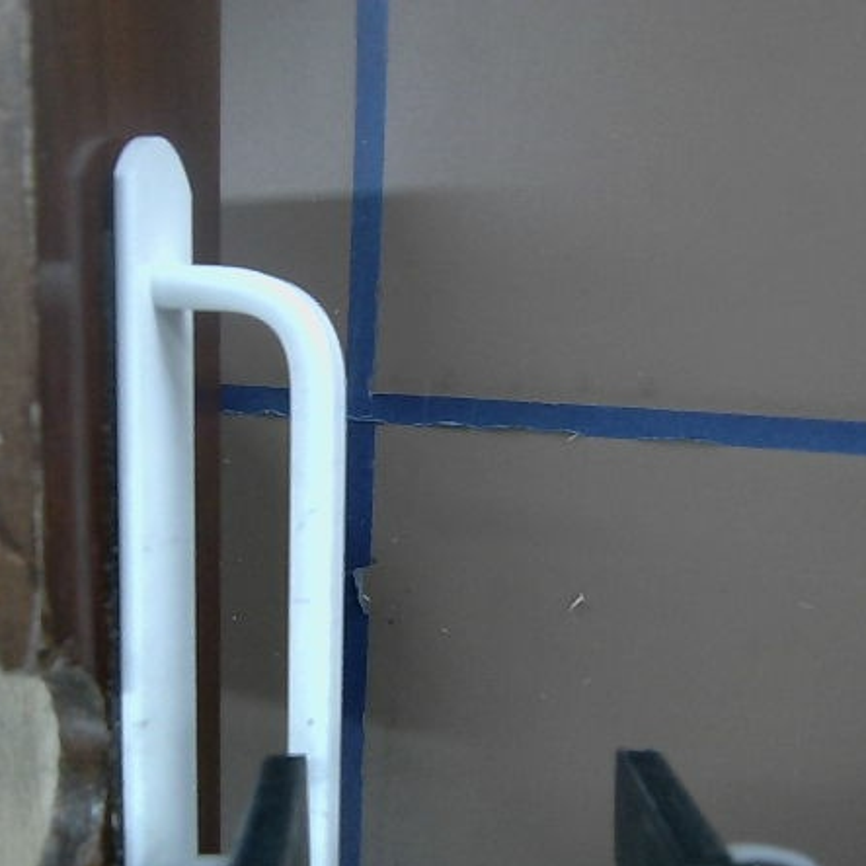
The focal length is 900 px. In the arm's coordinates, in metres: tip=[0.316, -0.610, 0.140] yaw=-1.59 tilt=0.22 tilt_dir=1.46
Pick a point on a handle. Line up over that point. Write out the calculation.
Handle: at (320, 586)
Where the gripper would land: (524, 617)
Error right in the picture: about -0.021 m
Error up in the picture: about 0.041 m
Picture right, in the arm's axes = (cos(yaw), sin(yaw)) = (cos(-1.59), sin(-1.59)) = (-0.019, -1.000)
Picture up, in the arm's axes = (-sin(yaw), cos(yaw)) = (1.000, -0.019)
Move = error right * picture right + error up * picture up = -0.021 * (-0.019, -1.000) + 0.041 * (1.000, -0.019) = (0.041, 0.020) m
New position = tip + move = (0.316, -0.610) + (0.041, 0.020) = (0.357, -0.590) m
Distance to move = sqrt(0.041^2 + 0.020^2) = 0.046 m
Lined up to begin with (within 0.02 m)? 0.046 >= 0.02, so no
